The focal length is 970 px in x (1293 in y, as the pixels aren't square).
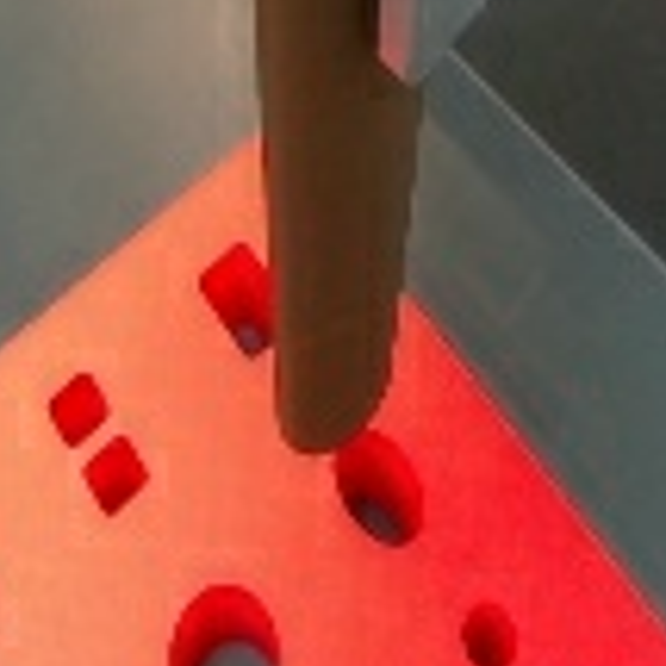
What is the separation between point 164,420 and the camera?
0.36m

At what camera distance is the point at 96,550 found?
0.34 meters

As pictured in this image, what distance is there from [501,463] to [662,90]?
0.495 feet

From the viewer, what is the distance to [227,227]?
15.28 inches

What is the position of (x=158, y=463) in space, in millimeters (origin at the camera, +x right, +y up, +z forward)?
(-62, -34, 352)

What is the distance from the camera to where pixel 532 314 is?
43.5cm

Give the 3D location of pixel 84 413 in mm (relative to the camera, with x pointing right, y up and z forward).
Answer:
(-95, -22, 373)

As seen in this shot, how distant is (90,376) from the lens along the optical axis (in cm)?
36.4

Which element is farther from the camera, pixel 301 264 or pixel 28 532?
pixel 28 532

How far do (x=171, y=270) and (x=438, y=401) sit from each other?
4.31 inches

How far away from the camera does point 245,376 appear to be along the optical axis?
365 millimetres

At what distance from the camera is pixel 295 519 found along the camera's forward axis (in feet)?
1.14

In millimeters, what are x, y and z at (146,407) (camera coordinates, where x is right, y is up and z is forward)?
(-68, -20, 359)

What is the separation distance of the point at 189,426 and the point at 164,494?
21 mm

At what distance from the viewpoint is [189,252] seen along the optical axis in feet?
1.26

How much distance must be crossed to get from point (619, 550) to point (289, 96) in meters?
0.29

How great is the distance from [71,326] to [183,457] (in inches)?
2.38

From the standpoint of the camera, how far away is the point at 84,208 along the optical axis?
1.469ft

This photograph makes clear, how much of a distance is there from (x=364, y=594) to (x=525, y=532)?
0.06 metres
